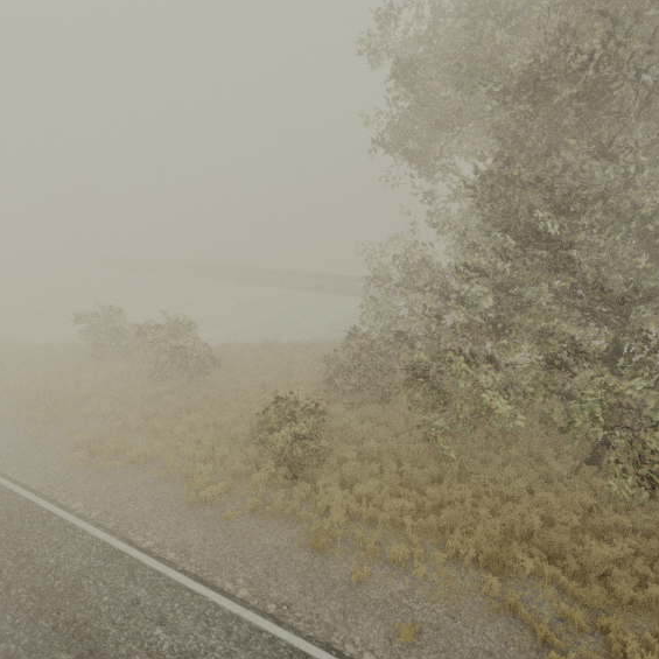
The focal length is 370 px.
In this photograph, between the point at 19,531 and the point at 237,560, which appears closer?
the point at 237,560

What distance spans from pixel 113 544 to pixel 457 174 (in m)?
15.1

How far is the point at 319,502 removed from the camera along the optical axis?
10165mm

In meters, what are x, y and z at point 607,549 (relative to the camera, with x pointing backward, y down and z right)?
(-8.56, 5.22, 6.56)

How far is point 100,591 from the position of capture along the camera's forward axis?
7.94 meters

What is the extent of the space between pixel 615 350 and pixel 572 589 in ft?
17.8

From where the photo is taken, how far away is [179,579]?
8251mm

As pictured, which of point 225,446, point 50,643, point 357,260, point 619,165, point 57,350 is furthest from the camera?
point 357,260

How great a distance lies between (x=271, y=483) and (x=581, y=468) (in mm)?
9695

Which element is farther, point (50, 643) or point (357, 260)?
point (357, 260)

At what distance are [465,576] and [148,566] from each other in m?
7.37

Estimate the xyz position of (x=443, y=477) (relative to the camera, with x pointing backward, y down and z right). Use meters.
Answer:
(-11.64, 4.72, 3.63)

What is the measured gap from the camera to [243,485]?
37.0ft

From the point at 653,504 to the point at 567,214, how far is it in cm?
869

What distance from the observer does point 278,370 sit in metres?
18.9

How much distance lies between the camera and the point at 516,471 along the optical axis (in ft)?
37.5

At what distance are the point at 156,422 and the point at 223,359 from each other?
20.1 feet

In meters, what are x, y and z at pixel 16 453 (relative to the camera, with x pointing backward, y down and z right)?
(-12.96, 4.33, -10.89)

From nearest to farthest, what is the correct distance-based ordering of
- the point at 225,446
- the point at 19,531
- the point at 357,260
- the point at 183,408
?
the point at 19,531 < the point at 225,446 < the point at 183,408 < the point at 357,260

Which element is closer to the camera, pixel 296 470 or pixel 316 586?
pixel 316 586

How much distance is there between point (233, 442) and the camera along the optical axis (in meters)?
13.7

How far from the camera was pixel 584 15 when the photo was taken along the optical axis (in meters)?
7.77
